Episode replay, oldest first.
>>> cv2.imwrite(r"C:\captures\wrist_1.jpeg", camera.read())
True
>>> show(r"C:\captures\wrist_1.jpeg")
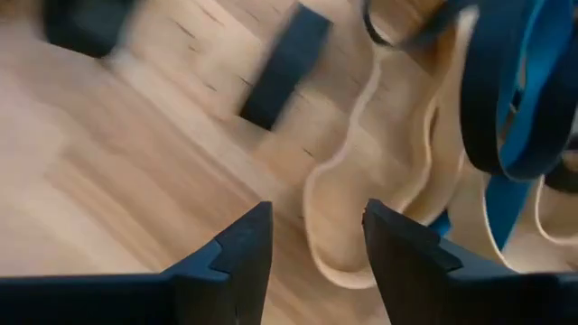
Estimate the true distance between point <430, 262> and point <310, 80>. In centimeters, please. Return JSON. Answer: {"value_cm": 10.4}
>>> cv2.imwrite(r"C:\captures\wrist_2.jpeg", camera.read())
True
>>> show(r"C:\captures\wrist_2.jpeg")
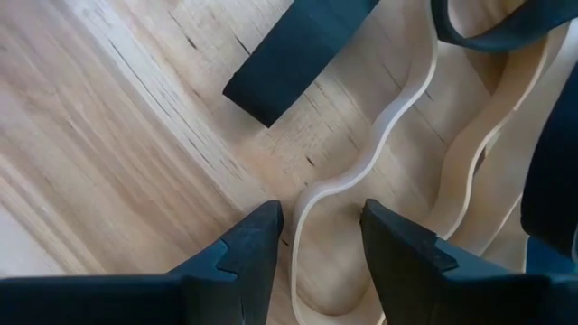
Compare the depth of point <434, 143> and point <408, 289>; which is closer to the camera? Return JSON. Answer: {"value": "point <408, 289>"}
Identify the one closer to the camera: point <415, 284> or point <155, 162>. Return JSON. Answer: {"value": "point <415, 284>"}
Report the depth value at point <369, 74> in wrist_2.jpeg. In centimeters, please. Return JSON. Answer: {"value_cm": 10.1}
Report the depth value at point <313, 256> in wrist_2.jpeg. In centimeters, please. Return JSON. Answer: {"value_cm": 11.1}
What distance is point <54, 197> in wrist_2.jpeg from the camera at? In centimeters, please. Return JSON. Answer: {"value_cm": 9.5}
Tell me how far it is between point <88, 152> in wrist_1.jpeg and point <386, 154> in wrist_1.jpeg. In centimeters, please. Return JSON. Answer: {"value_cm": 14.4}
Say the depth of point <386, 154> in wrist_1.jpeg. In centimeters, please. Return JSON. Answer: {"value_cm": 14.7}
